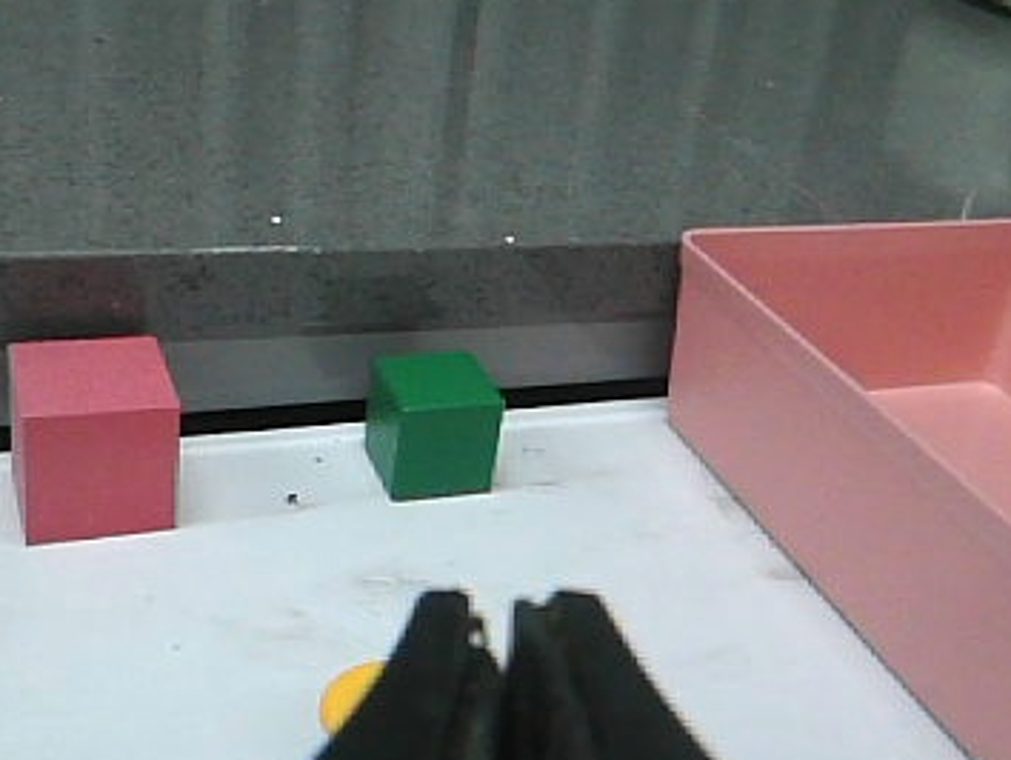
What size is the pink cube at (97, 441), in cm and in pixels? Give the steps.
Physical size ≈ 8.1 cm
Opposite edges: (93, 342), (101, 536)
Size in pixels = √((101 - 93)² + (536 - 342)²) = 194 px
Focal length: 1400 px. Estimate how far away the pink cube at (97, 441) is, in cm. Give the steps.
Distance = focal length · physical size / size in pixels = 1400 · 8.1 / 194 = 58.5 cm
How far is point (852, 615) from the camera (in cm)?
58.4
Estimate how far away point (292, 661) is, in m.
0.527
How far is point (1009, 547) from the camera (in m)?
0.492
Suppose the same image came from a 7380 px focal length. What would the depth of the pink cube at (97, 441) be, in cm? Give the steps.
Distance = focal length · physical size / size in pixels = 7380 · 8.1 / 194 = 308.1 cm
